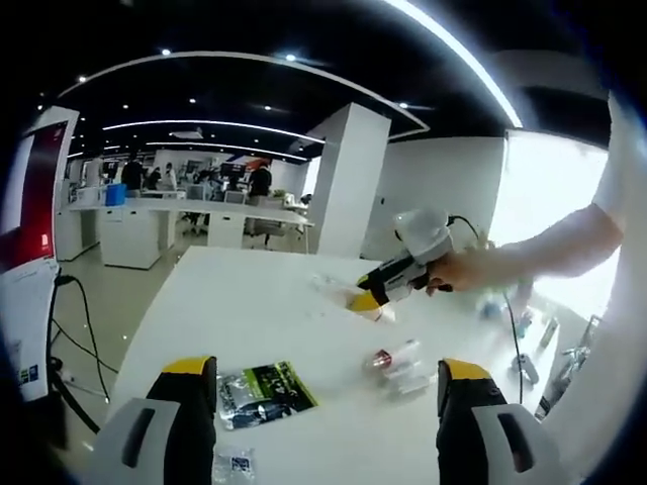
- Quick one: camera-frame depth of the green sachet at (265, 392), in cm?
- About 30.3 centimetres.
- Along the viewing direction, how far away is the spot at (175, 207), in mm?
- About 1966 millimetres.
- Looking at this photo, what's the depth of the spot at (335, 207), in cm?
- About 281.8 centimetres.
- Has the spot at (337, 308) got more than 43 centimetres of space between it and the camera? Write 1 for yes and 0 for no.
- 1
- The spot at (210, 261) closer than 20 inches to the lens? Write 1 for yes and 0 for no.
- 0
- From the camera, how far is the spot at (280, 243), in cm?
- About 380.1 centimetres.
